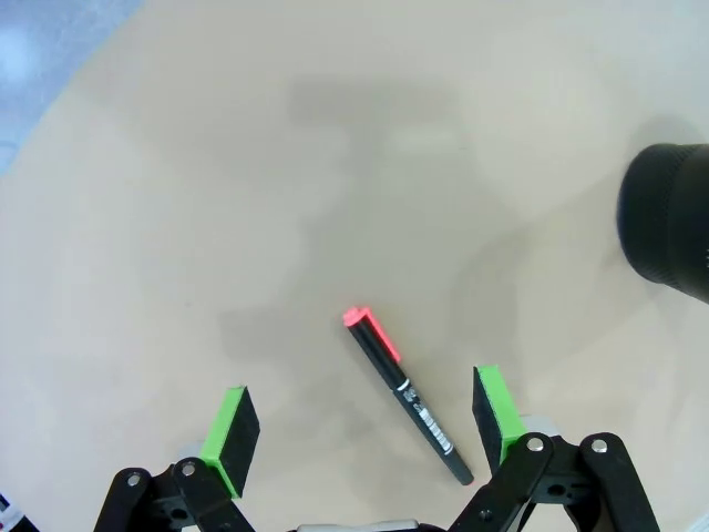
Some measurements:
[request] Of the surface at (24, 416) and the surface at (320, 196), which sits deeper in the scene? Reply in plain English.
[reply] The surface at (24, 416) is more distant.
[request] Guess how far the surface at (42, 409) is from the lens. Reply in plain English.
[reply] I'd say 0.246m.
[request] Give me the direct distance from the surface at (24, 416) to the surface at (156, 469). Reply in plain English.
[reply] I get 0.148m.
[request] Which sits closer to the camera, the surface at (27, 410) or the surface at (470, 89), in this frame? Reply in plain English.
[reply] That would be the surface at (470, 89).
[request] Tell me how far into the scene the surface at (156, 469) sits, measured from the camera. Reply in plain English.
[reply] The depth is 0.246m.
